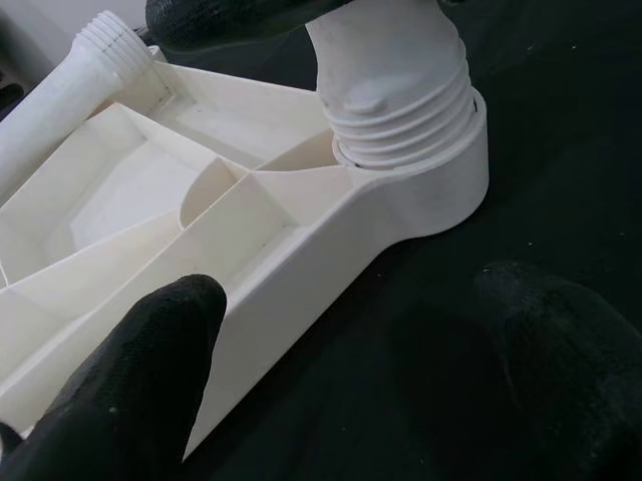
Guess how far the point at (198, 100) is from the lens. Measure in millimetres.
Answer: Looks like 348 millimetres.
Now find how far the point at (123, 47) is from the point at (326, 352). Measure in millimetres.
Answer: It comes to 276 millimetres.
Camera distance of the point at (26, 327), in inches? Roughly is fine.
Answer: Close to 9 inches.
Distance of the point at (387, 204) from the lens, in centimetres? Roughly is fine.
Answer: Maybe 16 centimetres.
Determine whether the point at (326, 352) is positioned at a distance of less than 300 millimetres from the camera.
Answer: yep
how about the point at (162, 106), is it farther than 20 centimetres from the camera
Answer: yep
